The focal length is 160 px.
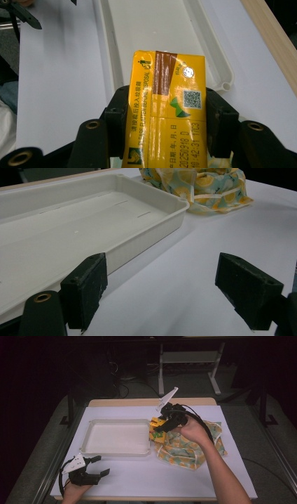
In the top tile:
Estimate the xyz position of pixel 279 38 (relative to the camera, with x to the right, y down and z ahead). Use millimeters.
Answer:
(311, -108, 381)

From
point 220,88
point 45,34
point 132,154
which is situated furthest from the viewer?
point 45,34

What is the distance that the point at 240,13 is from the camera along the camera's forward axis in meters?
0.389

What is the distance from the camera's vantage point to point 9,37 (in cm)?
101.0

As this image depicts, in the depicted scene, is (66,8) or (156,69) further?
(66,8)

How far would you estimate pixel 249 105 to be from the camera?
30.1 centimetres

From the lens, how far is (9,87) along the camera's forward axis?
0.394 metres

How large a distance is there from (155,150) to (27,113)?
283mm

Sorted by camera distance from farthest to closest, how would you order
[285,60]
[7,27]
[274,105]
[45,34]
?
[7,27], [285,60], [45,34], [274,105]

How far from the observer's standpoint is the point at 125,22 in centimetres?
35.5

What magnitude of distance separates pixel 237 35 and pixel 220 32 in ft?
0.124

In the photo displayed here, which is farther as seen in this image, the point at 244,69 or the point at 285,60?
the point at 285,60

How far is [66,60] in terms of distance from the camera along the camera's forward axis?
1.013 ft

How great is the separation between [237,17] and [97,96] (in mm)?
368

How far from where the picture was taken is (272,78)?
32.7 centimetres

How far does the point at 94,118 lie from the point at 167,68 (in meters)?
0.221

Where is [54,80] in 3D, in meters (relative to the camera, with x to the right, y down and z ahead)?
(-0.173, -0.006, 0.291)

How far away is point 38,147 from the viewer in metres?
0.249

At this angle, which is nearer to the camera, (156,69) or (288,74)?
(156,69)

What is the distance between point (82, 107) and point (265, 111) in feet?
1.096

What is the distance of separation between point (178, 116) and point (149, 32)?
0.298 metres

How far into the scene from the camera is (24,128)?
257mm

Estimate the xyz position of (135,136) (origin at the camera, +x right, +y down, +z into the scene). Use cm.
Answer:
(-0.6, 2.5, 7.6)
